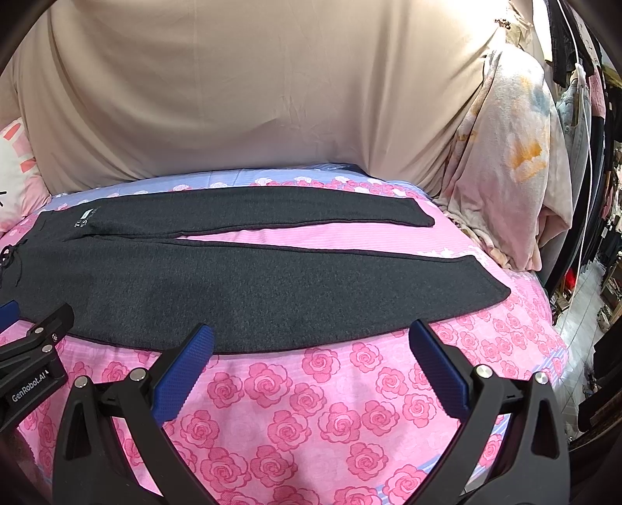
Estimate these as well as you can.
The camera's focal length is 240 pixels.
Of the two, the surface at column 476, row 234 and the surface at column 403, row 270, the farther is the surface at column 476, row 234.
Looking at the surface at column 270, row 82 and the surface at column 473, row 375, the camera sits closer to the surface at column 473, row 375.
The camera is separated from the surface at column 259, row 320 by 224 mm.
Between the surface at column 145, row 155 and the surface at column 285, row 314, the nearer to the camera turns out to be the surface at column 285, row 314.
